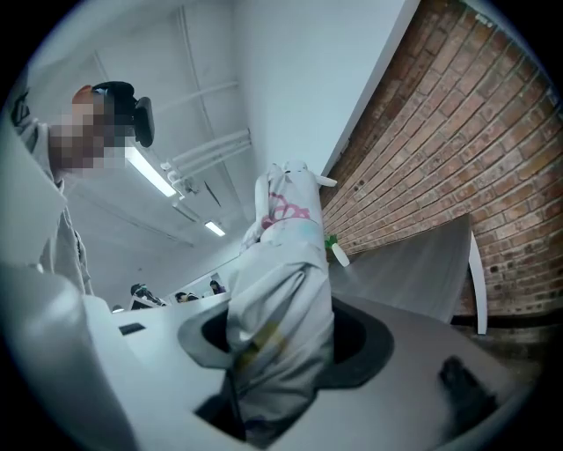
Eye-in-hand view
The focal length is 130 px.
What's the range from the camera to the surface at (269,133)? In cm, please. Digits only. 121.4
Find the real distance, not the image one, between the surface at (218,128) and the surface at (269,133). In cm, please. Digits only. 107.2
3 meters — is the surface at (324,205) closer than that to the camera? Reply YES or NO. YES.
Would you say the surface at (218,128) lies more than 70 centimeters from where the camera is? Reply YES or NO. YES.
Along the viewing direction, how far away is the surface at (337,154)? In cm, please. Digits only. 76.2
